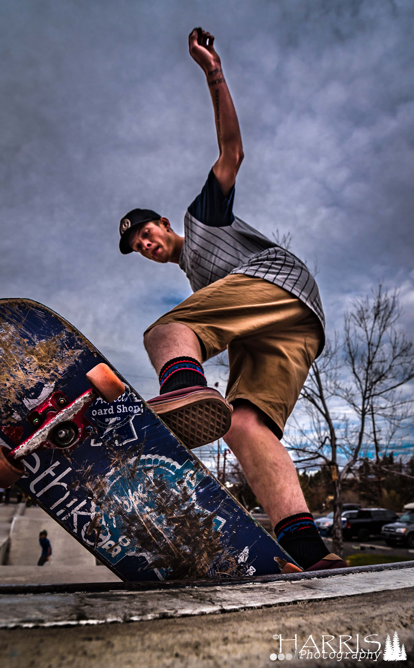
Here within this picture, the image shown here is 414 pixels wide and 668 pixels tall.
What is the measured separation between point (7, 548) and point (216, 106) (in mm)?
13424

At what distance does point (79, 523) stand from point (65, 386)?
379mm

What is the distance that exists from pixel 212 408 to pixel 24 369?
1.77ft

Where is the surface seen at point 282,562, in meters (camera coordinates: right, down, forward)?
(0.24, 0.71, 1.21)

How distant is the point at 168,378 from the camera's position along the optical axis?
4.15ft

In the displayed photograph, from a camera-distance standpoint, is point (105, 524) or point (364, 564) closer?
point (105, 524)

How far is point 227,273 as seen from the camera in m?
1.98

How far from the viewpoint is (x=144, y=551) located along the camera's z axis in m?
1.06

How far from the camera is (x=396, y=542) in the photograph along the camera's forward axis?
13719 mm

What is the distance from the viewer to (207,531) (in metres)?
1.11

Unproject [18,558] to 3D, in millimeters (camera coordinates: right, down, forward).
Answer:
(-5559, 6606, 11383)

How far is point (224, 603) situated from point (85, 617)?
246 millimetres

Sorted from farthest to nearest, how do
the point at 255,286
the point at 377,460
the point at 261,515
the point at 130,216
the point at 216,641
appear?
the point at 261,515 → the point at 377,460 → the point at 130,216 → the point at 255,286 → the point at 216,641

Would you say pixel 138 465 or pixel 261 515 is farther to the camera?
pixel 261 515

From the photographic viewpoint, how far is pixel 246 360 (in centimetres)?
194

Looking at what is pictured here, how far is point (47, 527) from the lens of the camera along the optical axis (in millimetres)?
14195

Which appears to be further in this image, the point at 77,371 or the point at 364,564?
the point at 364,564

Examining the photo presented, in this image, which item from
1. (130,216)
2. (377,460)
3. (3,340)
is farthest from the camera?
(377,460)

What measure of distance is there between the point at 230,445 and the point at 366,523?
60.4 feet

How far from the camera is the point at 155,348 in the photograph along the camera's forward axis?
1.37 meters

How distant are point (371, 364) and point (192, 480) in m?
7.65

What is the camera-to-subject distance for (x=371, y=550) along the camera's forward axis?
43.9 ft

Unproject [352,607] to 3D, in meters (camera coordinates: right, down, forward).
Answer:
(0.26, 0.49, 0.69)
